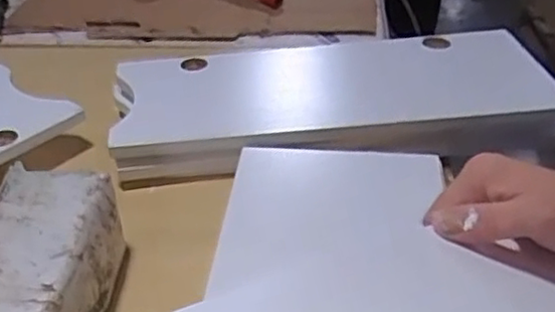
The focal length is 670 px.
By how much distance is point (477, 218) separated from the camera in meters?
0.355

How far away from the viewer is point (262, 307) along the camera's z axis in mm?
646

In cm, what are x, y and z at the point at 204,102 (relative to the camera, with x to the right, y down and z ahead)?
(-9.3, -6.9, 85.5)

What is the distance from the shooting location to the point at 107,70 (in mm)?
1071

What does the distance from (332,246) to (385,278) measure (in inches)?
2.35

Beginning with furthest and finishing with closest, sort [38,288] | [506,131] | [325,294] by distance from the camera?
[506,131]
[325,294]
[38,288]

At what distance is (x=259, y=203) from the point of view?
2.191 feet

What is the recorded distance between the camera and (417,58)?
0.899 metres

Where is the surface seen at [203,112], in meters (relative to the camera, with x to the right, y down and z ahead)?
(-0.094, -0.056, 0.851)

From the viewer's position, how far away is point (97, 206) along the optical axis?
0.567 metres

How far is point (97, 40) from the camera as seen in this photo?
1.120m

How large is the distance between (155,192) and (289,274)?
188 mm

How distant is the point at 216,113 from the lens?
858 millimetres

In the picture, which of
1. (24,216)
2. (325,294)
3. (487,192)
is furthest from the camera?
(325,294)

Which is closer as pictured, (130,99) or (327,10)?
(130,99)

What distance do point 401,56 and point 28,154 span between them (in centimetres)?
48.8

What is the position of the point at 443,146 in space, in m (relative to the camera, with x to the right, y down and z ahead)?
(0.185, -0.010, 0.778)

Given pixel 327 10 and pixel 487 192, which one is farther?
pixel 327 10

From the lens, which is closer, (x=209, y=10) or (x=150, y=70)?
(x=150, y=70)

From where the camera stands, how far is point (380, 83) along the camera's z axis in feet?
2.896

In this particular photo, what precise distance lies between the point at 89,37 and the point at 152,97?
0.362m

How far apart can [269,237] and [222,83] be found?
0.887 ft

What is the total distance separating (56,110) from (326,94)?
344mm
